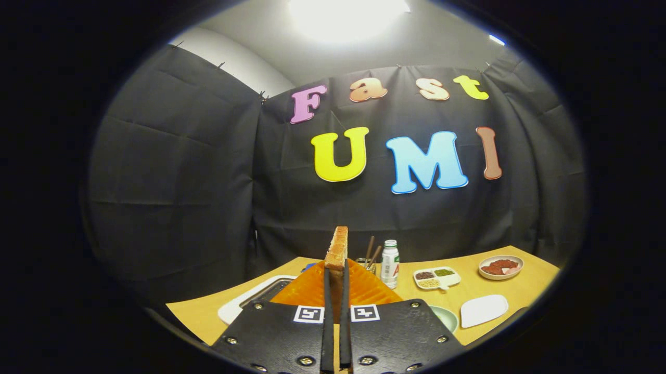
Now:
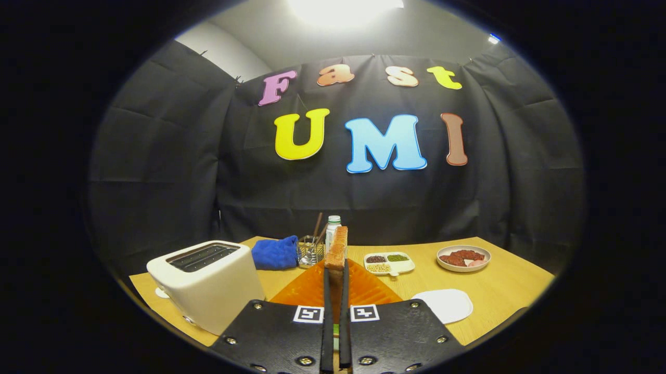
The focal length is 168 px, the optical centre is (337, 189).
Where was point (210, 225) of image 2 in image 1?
[247, 245]
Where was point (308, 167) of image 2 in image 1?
[351, 188]
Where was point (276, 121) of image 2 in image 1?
[312, 141]
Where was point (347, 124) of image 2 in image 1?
[388, 144]
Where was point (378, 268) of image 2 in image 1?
[428, 283]
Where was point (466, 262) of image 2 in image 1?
[503, 270]
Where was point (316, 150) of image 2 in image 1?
[359, 171]
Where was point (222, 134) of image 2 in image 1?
[255, 153]
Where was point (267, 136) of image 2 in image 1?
[305, 156]
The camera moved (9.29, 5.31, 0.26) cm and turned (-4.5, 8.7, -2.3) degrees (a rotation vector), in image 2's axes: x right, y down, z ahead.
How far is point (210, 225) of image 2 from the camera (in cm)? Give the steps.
Same point in image 1: (247, 245)
Lens distortion: too large to triangulate
Depth by eye ≈ 78.2 cm
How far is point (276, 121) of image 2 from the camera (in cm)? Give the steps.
Same point in image 1: (312, 141)
Lens distortion: too large to triangulate
Depth by eye ≈ 80.6 cm
